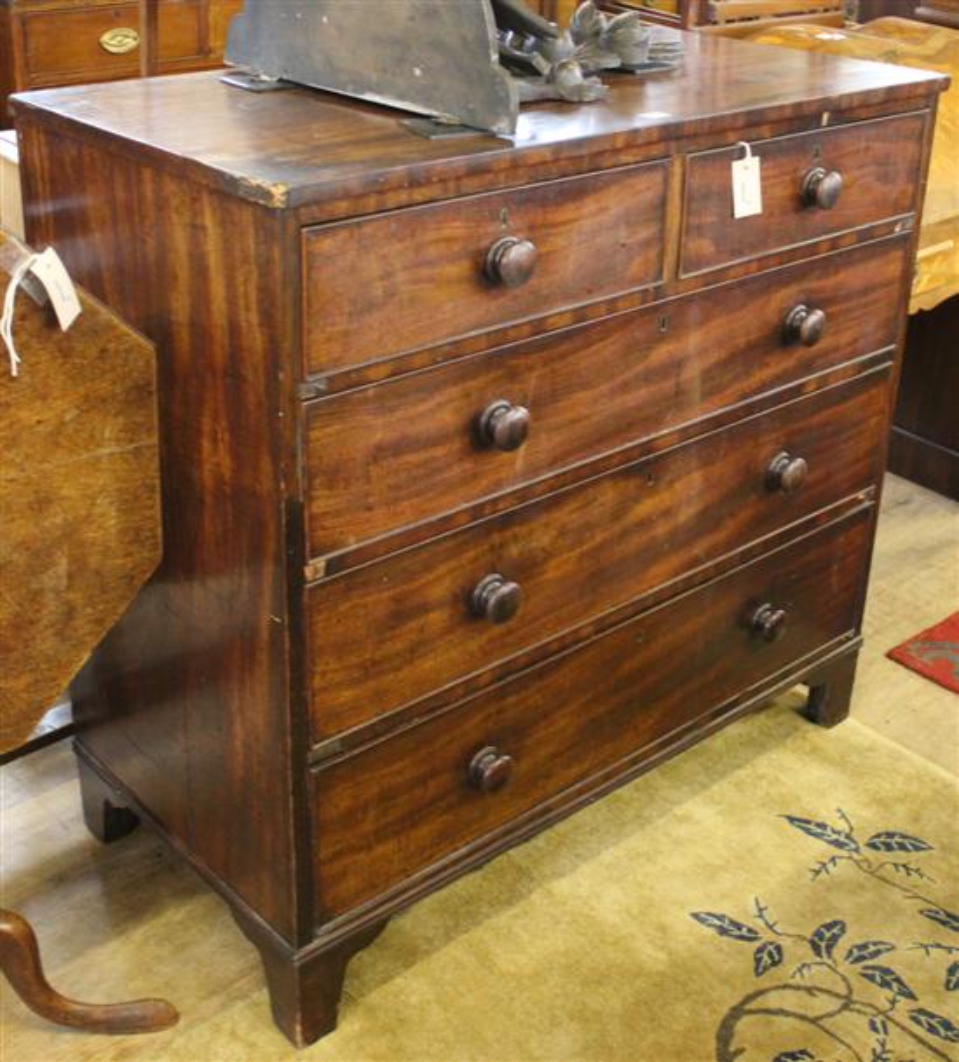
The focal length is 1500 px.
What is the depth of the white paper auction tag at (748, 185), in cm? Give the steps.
Edges: (744, 142), (748, 218)
True size ≈ 10.3 cm
Size in pixels = √((748 − 744)² + (218 − 142)²) = 76 px
Distance from the camera = focal length × true size / size in pixels = 1500 × 10.3 / 76 = 203.3 cm
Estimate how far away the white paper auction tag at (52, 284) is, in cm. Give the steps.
Edges: (37, 252), (74, 323)
True size ≈ 8.7 cm
Size in pixels = √((74 − 37)² + (323 − 252)²) = 80 px
Distance from the camera = focal length × true size / size in pixels = 1500 × 8.7 / 80 = 163.1 cm
